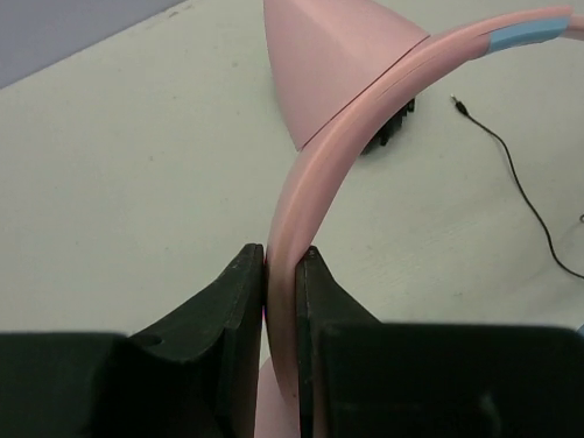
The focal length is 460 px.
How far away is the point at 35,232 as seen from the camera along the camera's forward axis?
0.600m

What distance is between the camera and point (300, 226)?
0.122 meters

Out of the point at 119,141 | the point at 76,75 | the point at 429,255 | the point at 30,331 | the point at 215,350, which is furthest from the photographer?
the point at 76,75

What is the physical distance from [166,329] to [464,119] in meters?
0.557

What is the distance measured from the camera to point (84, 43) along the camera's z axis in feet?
2.281

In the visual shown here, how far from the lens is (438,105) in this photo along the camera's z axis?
0.575 m

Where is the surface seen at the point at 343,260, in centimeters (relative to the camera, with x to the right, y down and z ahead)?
(5.9, 4.7, 52.6)

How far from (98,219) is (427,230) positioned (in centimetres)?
41.3

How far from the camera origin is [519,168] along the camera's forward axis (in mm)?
531

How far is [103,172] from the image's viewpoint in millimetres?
616

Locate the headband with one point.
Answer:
[285,269]

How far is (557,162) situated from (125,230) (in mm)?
534

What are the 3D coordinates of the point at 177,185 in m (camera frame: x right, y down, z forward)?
(-0.148, -0.043, 0.592)

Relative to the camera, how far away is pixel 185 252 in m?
0.559

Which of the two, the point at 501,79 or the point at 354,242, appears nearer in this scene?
the point at 354,242

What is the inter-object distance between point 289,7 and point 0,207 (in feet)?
2.087

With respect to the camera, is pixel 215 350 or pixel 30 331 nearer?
pixel 215 350

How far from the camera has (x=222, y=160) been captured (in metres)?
0.596
